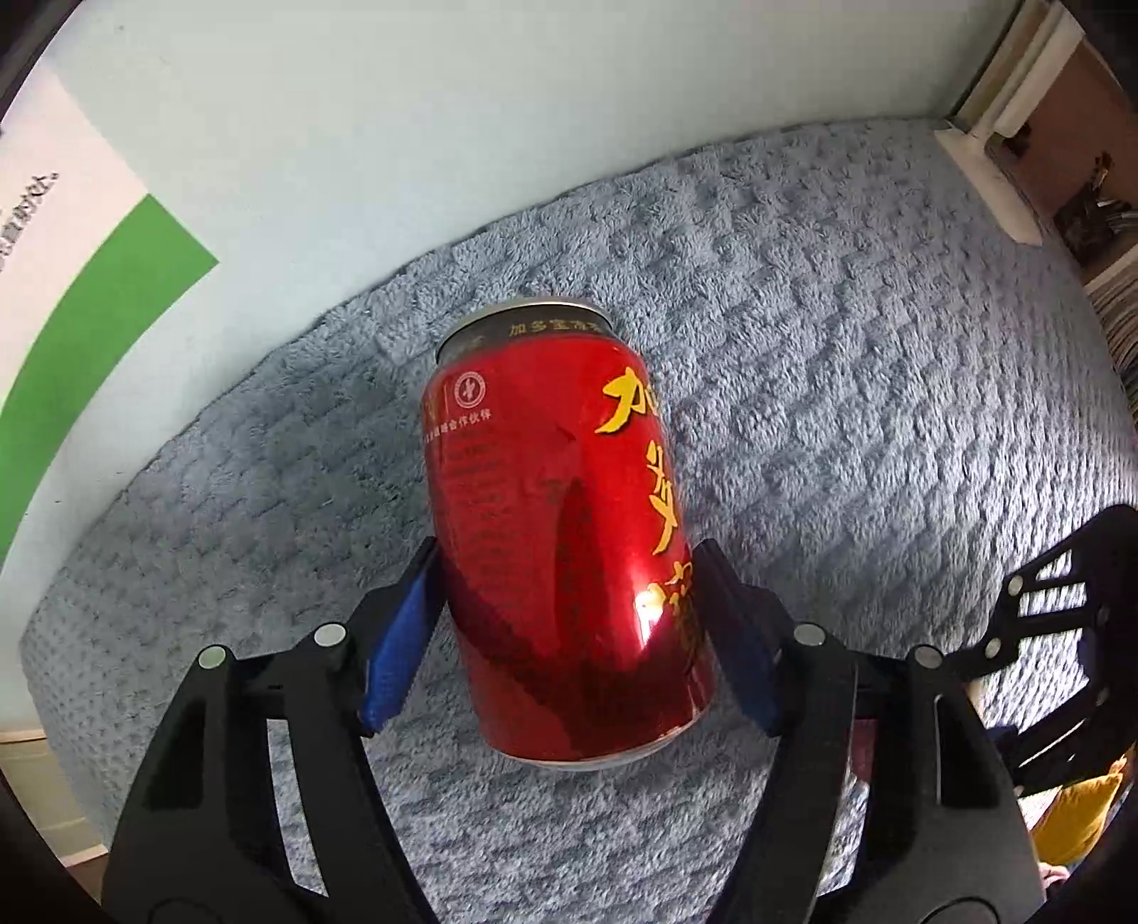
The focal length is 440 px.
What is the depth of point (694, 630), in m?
0.089
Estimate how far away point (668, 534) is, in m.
0.090
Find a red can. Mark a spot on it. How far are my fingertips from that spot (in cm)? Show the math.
Where the fingertips would meet: pixel (569, 558), depth ≈ 13.1 cm
Red can: pixel (561, 526), depth ≈ 8.2 cm
Ahead = object depth − fingertip depth = 8.2 − 13.1 = -4.9 cm
Right of the fingertips ≈ -0.1 cm
Down from the fingertips ≈ -1.9 cm
Distance = √(ahead² + right² + down²) = √((-4.9)² + (-0.1)² + (-1.9)²) = 5.3 cm
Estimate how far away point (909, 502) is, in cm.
14.6
